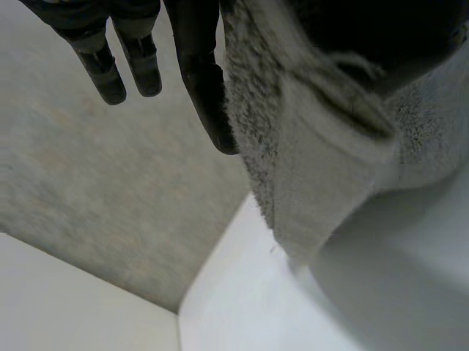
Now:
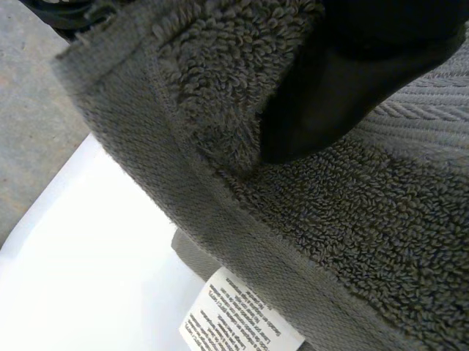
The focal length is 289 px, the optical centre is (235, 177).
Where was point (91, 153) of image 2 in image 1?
[238, 240]
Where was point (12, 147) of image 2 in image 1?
[185, 237]
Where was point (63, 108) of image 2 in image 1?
[214, 206]
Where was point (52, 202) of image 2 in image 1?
[214, 277]
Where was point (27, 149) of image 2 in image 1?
[193, 237]
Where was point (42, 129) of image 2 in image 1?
[202, 222]
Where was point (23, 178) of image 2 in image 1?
[190, 258]
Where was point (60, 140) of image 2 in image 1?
[213, 228]
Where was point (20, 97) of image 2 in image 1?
[190, 203]
